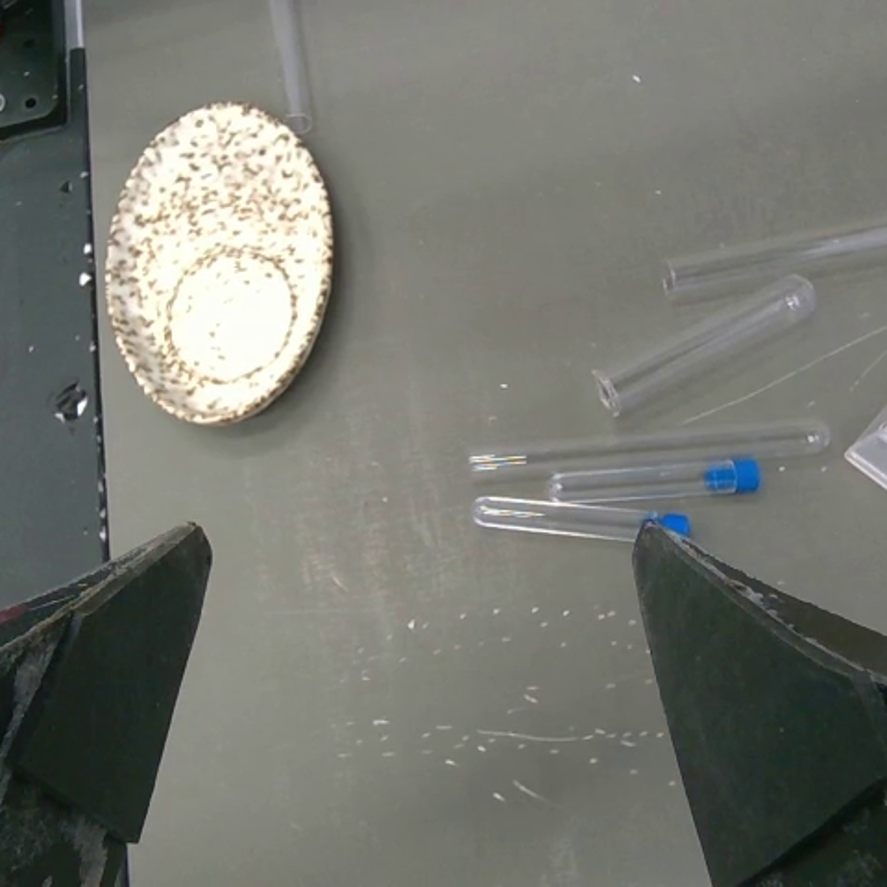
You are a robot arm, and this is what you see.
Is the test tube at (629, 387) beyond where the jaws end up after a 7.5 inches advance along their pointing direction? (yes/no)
No
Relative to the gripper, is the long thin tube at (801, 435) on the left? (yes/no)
No
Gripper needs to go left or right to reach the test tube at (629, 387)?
Right
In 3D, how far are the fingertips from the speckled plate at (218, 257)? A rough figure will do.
10 inches
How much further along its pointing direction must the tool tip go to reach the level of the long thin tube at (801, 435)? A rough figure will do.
5 inches
